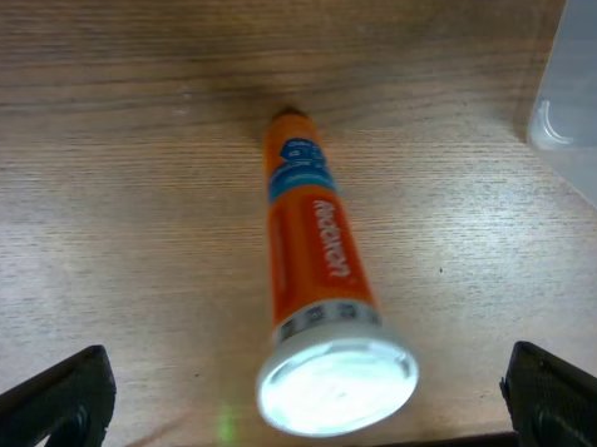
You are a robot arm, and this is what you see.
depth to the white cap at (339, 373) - 3 inches
